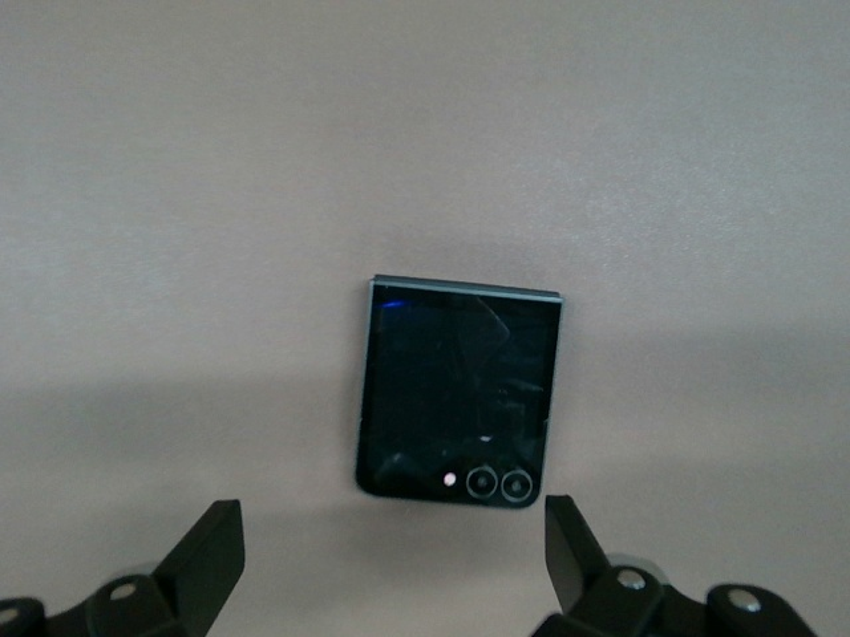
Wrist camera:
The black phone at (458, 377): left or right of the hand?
right
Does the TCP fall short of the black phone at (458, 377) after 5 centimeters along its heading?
no
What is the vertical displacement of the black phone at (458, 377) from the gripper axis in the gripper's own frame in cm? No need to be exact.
up: 4
